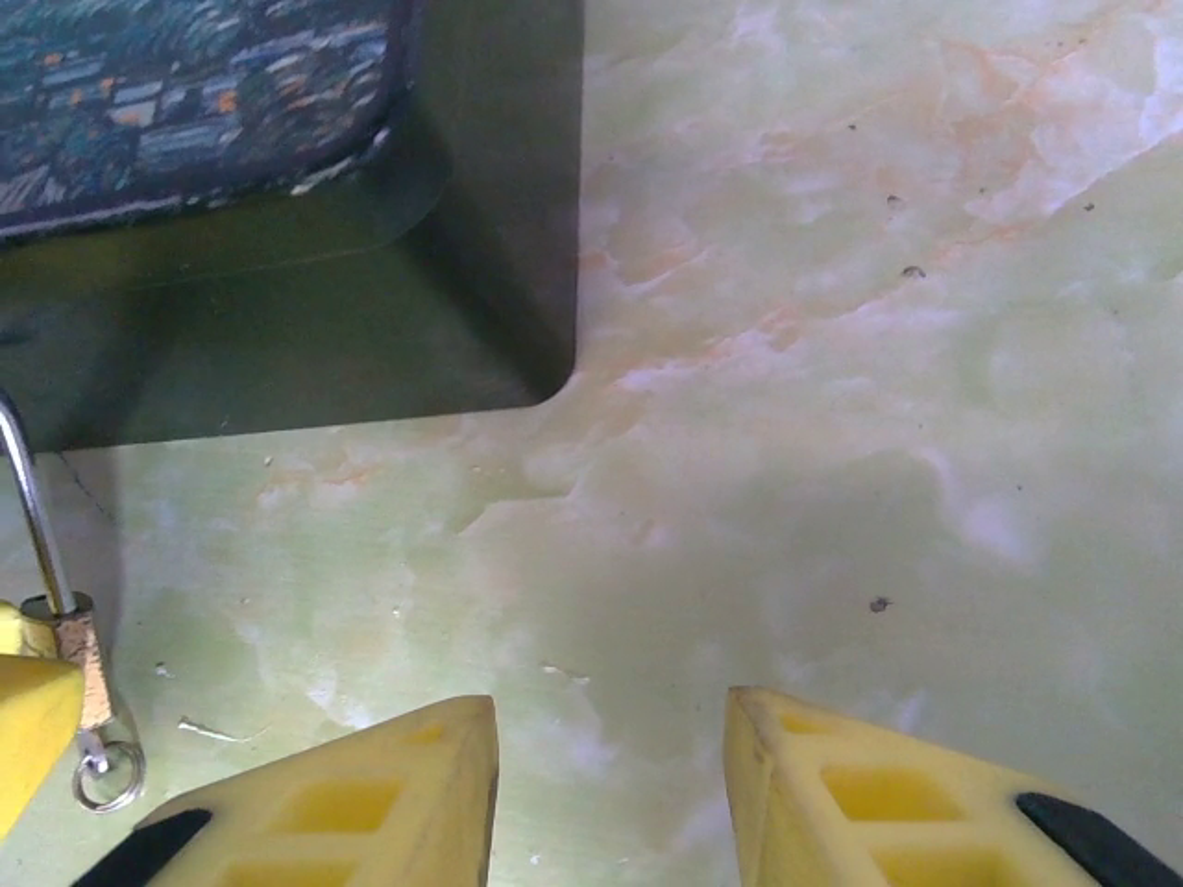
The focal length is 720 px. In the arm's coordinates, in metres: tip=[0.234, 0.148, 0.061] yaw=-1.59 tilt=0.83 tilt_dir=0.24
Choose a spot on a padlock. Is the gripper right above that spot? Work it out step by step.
Padlock: pixel (56, 618)
Going straight down, the gripper lands at: (682, 721)
Gap right in the picture ≈ -0.134 m
Gap up in the picture ≈ 0.024 m
Picture right, in the arm's axes = (cos(yaw), sin(yaw)) = (cos(-1.59), sin(-1.59)) = (-0.019, -1.000)
Picture up, in the arm's axes = (-sin(yaw), cos(yaw)) = (1.000, -0.019)
Move = gap right × picture right + gap up × picture up = -0.134 × (-0.019, -1.000) + 0.024 × (1.000, -0.019) = (0.027, 0.134) m
New position = tip + move = (0.234, 0.148) + (0.027, 0.134) = (0.261, 0.282) m
Length of the move = √(0.027² + 0.134²) = 0.137 m
Lined up (within 0.02 m)? 0.137 ≥ 0.02, so no
